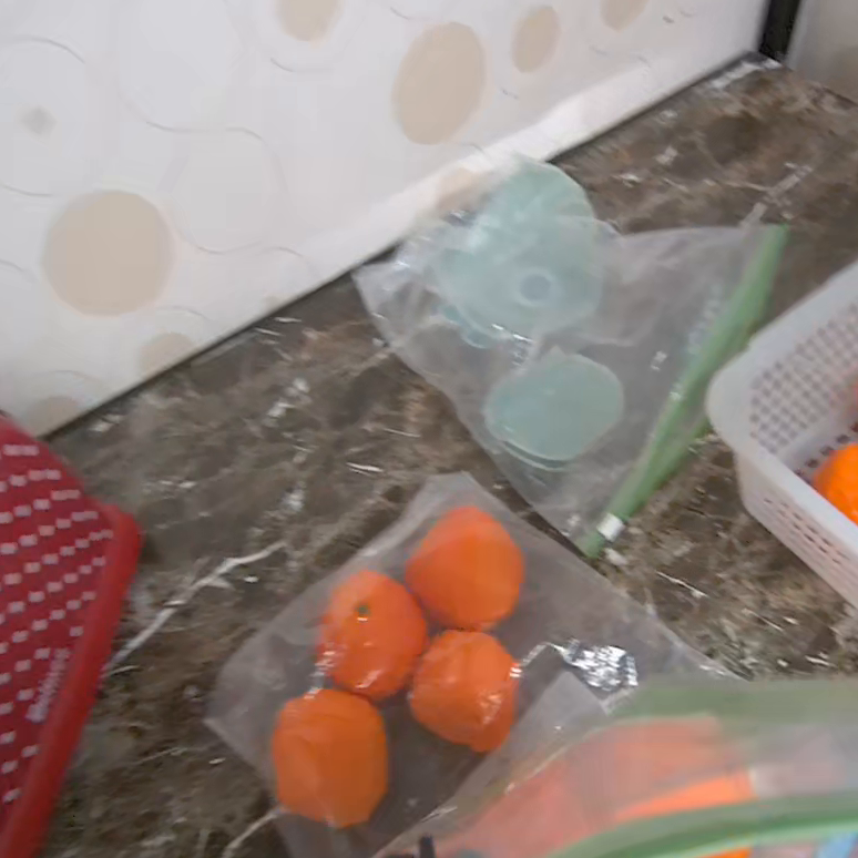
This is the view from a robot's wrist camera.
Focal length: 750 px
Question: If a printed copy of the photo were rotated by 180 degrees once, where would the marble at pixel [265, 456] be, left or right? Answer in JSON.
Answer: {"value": "right"}

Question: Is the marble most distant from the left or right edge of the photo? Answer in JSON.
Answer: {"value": "right"}

